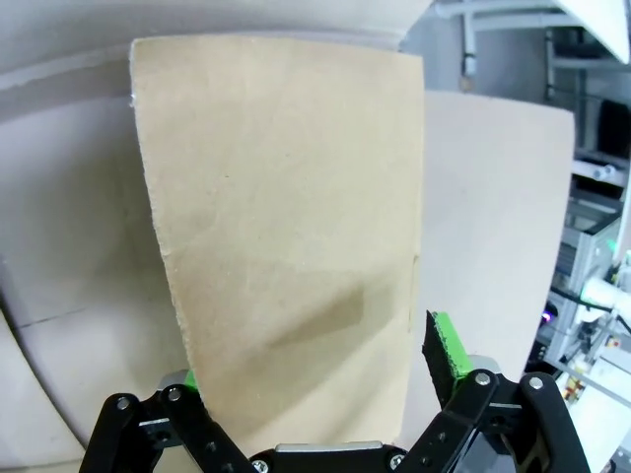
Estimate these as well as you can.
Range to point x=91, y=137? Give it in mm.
163 millimeters.

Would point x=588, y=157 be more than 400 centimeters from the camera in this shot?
no

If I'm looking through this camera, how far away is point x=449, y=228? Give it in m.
Somewhere near 0.339 meters.

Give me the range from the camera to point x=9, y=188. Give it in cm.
14.5 centimeters.

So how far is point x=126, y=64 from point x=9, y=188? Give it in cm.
About 9.6 centimeters.

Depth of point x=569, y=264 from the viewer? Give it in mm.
Around 1290 millimeters.

